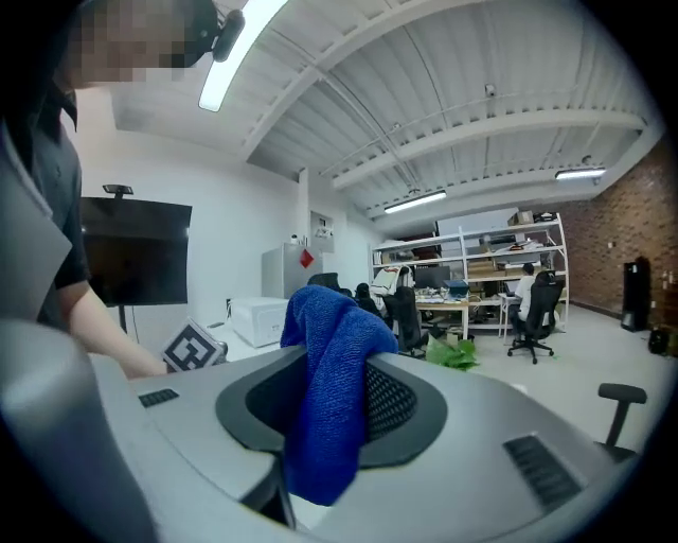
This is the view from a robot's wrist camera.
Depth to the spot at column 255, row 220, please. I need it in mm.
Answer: 1784
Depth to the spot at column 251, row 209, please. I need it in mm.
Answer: 1742
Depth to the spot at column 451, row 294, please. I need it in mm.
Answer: 2094
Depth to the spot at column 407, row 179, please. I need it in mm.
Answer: 2590
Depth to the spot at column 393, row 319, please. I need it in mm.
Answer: 1661
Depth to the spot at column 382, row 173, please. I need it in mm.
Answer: 2440
